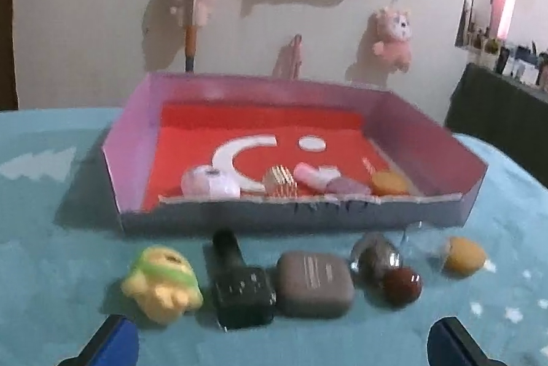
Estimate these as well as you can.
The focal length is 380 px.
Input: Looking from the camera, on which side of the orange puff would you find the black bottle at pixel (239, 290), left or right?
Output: left
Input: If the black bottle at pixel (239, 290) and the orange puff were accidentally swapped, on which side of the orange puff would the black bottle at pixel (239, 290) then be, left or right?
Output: right
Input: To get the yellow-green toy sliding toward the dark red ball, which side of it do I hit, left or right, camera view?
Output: left
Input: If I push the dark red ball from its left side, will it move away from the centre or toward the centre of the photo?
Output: away from the centre
